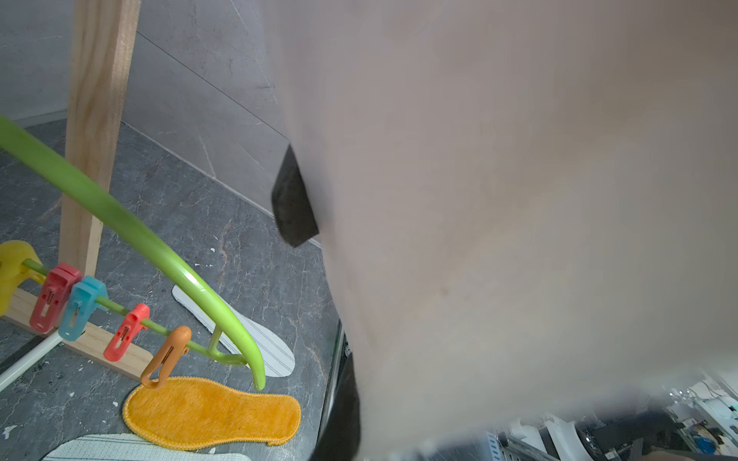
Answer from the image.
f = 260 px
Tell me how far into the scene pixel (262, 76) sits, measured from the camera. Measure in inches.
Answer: 23.9
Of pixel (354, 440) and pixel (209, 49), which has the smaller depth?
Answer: pixel (354, 440)
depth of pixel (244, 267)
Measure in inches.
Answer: 22.2
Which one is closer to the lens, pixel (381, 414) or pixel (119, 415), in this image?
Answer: pixel (381, 414)
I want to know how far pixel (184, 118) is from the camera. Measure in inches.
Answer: 25.9
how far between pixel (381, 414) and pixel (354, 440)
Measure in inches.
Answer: 0.3
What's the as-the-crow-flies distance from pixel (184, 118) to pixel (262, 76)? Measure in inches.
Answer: 9.4
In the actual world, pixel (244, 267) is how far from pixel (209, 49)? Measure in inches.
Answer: 18.4
